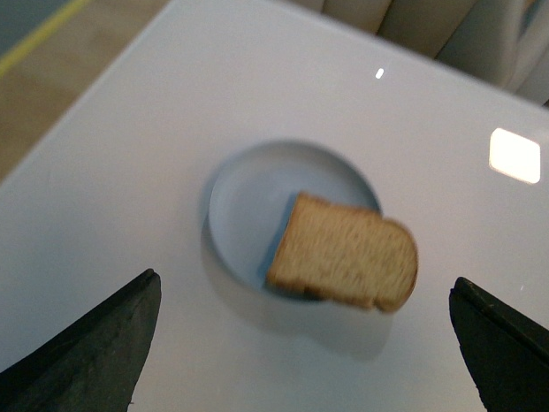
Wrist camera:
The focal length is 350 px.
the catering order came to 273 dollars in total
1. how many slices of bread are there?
just one
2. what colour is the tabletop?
the tabletop is white.
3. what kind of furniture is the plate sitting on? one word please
table
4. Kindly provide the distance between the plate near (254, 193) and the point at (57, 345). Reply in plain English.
About 0.351 m apart.
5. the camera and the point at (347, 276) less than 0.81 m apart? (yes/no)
yes
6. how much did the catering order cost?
273 dollars
